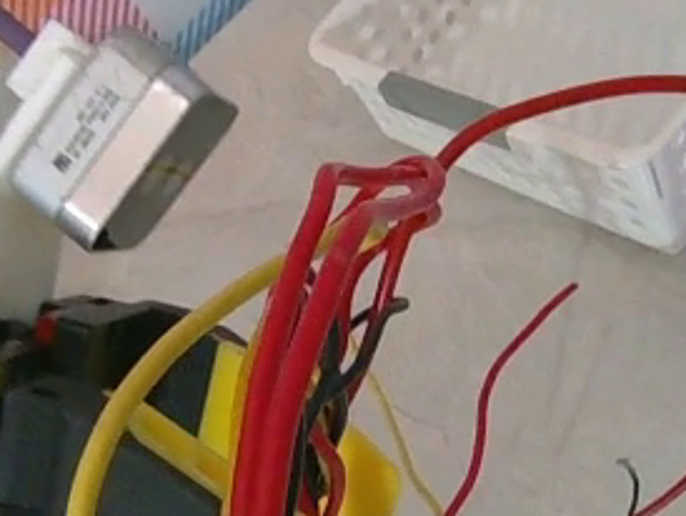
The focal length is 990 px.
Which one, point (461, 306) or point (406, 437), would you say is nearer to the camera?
point (406, 437)

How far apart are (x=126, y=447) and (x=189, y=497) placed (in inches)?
0.52

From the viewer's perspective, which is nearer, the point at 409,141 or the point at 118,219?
the point at 118,219

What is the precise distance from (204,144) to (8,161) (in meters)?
0.044

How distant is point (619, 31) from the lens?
21.37 inches

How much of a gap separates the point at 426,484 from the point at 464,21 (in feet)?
0.918

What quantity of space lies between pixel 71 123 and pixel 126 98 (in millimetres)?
12

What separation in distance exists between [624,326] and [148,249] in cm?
30.0

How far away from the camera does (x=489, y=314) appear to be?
1.570ft

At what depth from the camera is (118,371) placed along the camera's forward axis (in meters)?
0.225

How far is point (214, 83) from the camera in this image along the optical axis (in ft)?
2.243

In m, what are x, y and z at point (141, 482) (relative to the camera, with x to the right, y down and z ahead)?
(-0.032, 0.036, 0.154)

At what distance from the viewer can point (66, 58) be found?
195 mm

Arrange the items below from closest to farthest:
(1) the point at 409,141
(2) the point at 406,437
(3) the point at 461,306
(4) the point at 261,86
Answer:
(2) the point at 406,437 → (3) the point at 461,306 → (1) the point at 409,141 → (4) the point at 261,86

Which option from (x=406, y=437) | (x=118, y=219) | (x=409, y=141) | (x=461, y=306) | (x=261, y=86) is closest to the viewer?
(x=118, y=219)

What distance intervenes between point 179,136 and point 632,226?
299 millimetres

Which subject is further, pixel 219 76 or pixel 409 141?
pixel 219 76

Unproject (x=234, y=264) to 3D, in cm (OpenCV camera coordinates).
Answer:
(-6.4, 0.4, 57.2)

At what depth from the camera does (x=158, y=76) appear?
19.5cm

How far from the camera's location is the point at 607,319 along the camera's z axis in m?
0.450

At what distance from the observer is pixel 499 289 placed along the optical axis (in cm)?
48.4

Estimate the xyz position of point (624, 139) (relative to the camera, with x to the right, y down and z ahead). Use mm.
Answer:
(137, -57, 499)

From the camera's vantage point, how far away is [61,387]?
0.562 feet
